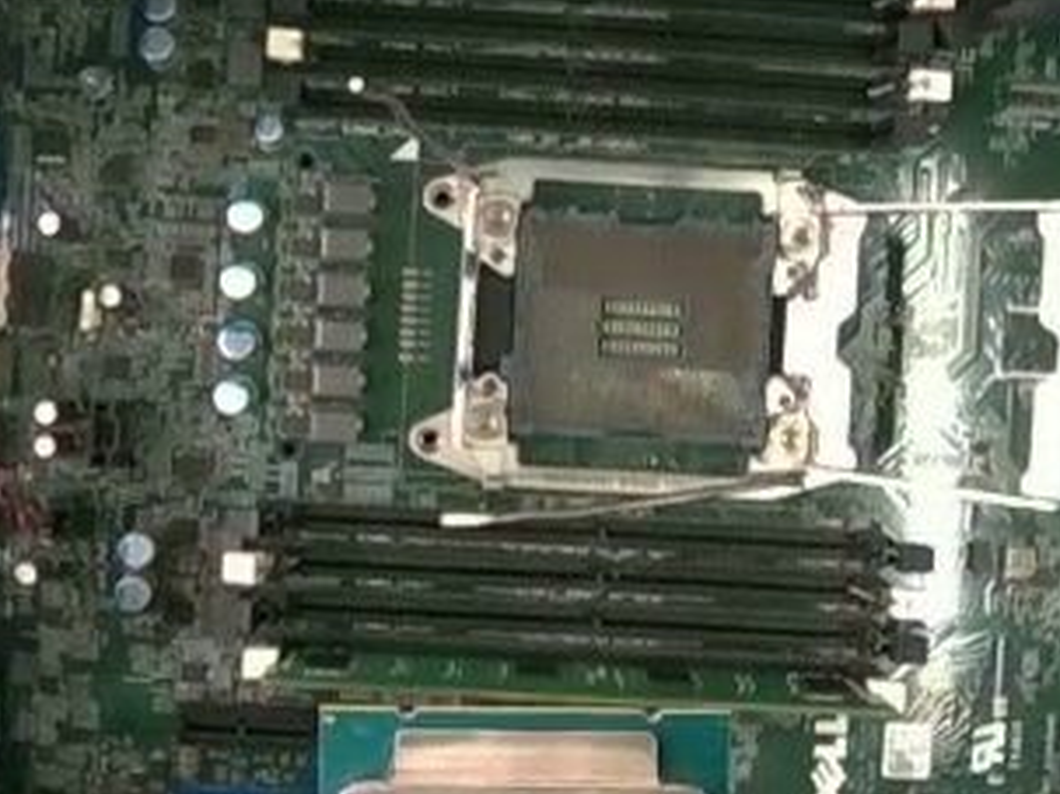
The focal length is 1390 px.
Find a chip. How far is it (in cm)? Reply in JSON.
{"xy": [645, 320], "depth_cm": 31.9}
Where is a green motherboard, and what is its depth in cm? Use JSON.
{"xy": [435, 243], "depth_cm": 31.9}
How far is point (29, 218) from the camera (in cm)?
31.9
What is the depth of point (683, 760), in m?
0.148
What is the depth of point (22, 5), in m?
0.320
